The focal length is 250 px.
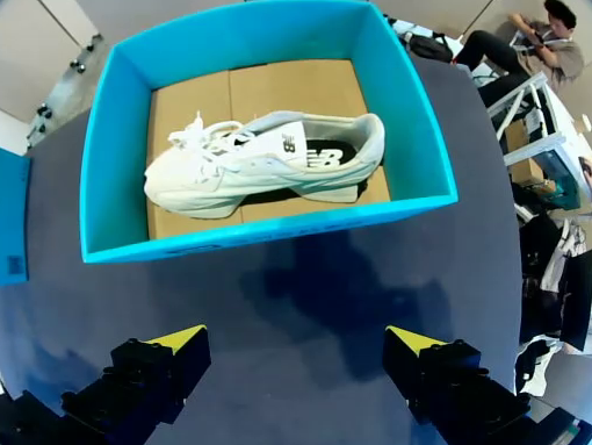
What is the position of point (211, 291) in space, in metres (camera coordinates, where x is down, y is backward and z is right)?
(0.092, -0.310, -0.115)

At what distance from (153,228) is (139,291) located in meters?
0.099

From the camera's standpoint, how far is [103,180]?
214 millimetres

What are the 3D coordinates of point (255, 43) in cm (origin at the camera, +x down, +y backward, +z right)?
(-27.6, -29.9, -6.1)

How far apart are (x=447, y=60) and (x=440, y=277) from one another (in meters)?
1.815

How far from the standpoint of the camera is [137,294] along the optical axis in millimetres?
303

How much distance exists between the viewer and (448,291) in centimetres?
32.7

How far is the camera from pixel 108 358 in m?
0.283

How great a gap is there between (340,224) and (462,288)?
27.3cm

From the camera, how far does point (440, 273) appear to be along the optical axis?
12.98 inches

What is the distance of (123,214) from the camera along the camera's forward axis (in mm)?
253

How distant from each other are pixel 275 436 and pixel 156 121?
0.552m

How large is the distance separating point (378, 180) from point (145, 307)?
0.394 m

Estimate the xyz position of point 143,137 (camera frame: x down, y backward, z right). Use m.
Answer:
(-0.138, -0.315, -0.239)

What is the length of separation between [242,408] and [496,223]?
548 millimetres

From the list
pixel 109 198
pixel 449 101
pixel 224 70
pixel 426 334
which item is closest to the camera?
pixel 109 198

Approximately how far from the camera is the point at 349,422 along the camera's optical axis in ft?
0.960

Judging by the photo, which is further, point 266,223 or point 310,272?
point 310,272

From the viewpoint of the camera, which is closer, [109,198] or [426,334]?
[109,198]

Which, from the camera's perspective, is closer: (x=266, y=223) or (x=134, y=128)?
(x=266, y=223)

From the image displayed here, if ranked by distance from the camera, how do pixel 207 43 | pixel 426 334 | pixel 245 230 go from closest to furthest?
1. pixel 245 230
2. pixel 207 43
3. pixel 426 334

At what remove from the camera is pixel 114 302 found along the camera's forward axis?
29.8 cm

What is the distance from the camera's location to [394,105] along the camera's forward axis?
0.885 ft
